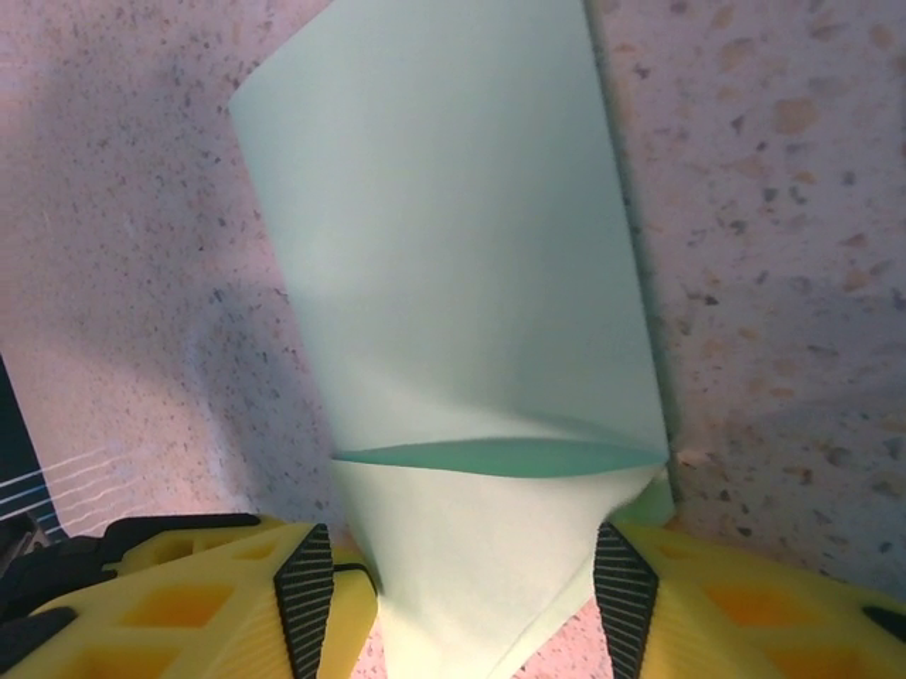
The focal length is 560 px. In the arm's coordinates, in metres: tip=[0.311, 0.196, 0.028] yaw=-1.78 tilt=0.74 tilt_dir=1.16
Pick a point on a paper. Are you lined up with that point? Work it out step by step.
Paper: pixel (453, 283)
Spot straight below the gripper: (533, 497)
Offset right in the picture: about -0.021 m
Offset up in the picture: about 0.040 m
Picture right, in the arm's axes = (cos(yaw), sin(yaw)) = (cos(-1.78), sin(-1.78)) = (-0.208, -0.978)
Picture up, in the arm's axes = (-sin(yaw), cos(yaw)) = (0.978, -0.208)
Move = offset right * picture right + offset up * picture up = -0.021 * (-0.208, -0.978) + 0.040 * (0.978, -0.208) = (0.043, 0.012) m
Target = tip + move = (0.311, 0.196) + (0.043, 0.012) = (0.354, 0.208) m
Length of the move = sqrt(0.043^2 + 0.012^2) = 0.045 m
Lined up (within 0.02 m)? 0.045 >= 0.02, so no
